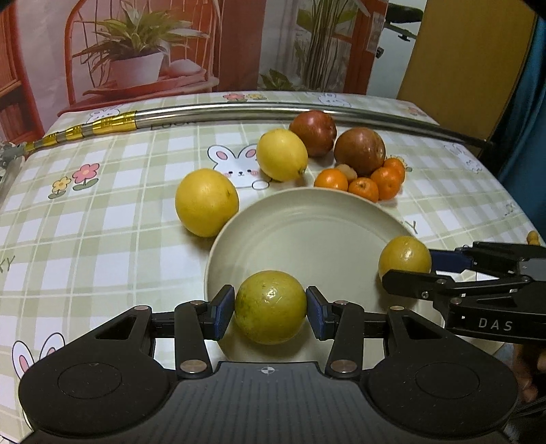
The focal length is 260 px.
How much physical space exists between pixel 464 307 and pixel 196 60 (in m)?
0.71

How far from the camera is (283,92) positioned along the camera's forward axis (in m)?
0.48

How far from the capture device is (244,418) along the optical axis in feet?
0.14

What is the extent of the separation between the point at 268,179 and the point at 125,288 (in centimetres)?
18.6

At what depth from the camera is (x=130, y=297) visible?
17.5 cm

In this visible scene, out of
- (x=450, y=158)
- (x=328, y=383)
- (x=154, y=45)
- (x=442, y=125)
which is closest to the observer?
(x=328, y=383)

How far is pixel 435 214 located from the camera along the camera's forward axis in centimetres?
28.2

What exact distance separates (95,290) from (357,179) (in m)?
0.28

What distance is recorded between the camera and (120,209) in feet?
0.75

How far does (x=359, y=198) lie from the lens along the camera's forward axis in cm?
23.3

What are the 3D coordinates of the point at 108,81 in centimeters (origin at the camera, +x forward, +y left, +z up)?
(47.3, 41.9, 38.0)

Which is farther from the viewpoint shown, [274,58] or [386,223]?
[274,58]

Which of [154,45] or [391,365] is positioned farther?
[154,45]

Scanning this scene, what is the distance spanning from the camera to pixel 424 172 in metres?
0.34

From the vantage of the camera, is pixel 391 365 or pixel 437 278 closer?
pixel 391 365

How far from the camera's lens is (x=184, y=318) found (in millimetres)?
89

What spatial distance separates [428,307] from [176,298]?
203mm

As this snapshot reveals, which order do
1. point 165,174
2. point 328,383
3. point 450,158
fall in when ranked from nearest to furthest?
point 328,383
point 165,174
point 450,158

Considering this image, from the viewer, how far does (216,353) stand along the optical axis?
0.16 meters

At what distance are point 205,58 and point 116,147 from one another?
1.346 ft

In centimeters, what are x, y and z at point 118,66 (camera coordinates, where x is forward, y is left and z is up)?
(45.5, 38.3, 40.8)

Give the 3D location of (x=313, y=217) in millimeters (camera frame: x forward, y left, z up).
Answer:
(237, -40, 11)

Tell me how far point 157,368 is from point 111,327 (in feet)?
0.10
